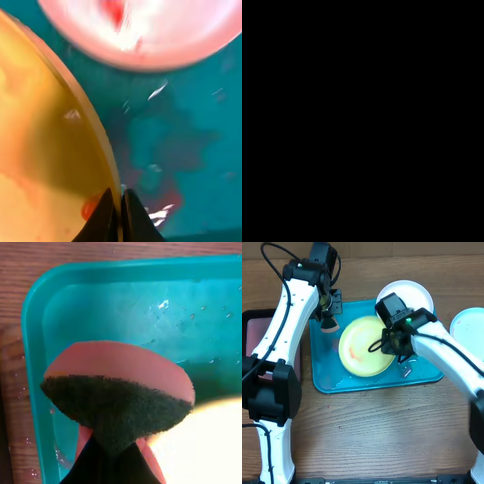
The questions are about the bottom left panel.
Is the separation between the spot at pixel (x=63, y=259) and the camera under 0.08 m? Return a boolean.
False
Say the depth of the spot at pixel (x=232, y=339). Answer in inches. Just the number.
8.3
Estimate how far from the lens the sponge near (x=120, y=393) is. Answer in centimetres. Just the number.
7.0
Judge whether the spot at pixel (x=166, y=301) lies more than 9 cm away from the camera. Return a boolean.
True
